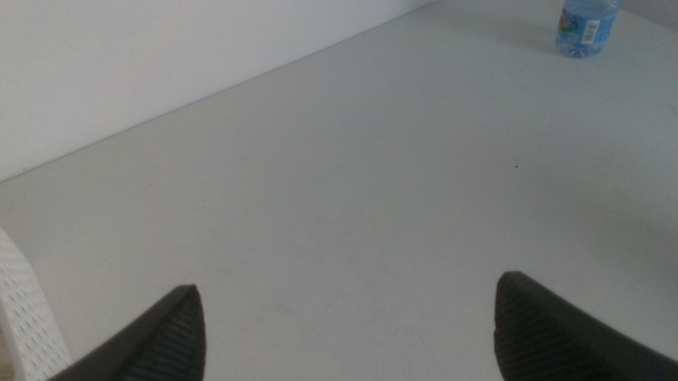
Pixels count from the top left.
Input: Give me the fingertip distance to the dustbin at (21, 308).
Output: roughly 37.1 cm
